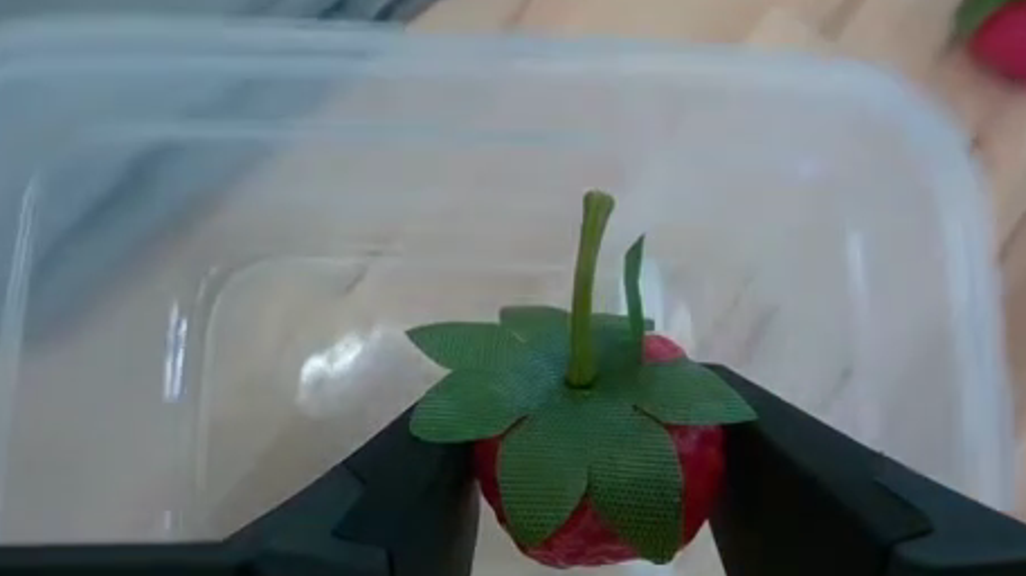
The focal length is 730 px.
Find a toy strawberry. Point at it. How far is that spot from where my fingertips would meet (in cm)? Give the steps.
Where the fingertips would meet: pixel (585, 403), depth ≈ 11.0 cm
Toy strawberry: pixel (588, 410), depth ≈ 8.3 cm
Ahead = object depth − fingertip depth = 8.3 − 11.0 = -2.7 cm
Right of the fingertips ≈ -0.2 cm
Down from the fingertips ≈ -0.4 cm
Total distance = √(ahead² + right² + down²) = √((-2.7)² + (-0.2)² + (-0.4)²) = 2.7 cm
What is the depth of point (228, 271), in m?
0.191
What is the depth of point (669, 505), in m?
0.079
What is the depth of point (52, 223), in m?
0.167
